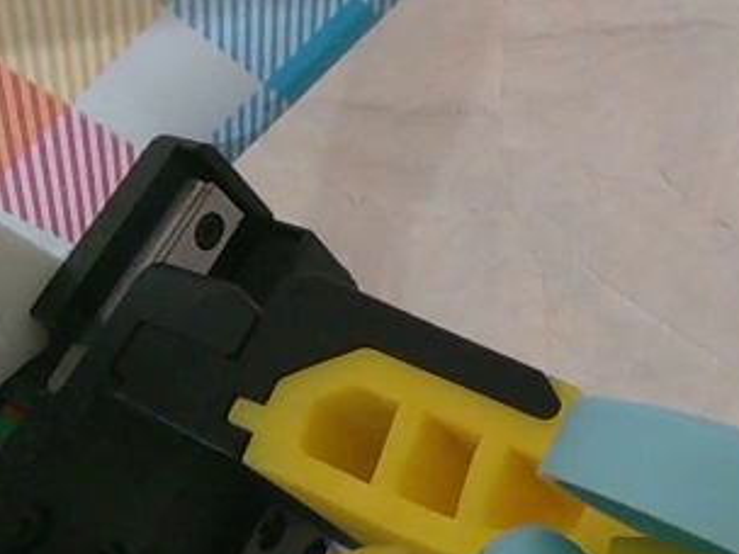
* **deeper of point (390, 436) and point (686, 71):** point (686, 71)
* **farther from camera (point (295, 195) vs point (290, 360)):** point (295, 195)
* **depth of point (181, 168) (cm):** 14.7
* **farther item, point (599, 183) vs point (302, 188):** point (302, 188)
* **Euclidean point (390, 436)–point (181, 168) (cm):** 5.6
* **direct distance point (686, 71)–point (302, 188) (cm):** 23.6
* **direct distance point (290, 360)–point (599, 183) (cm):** 34.0
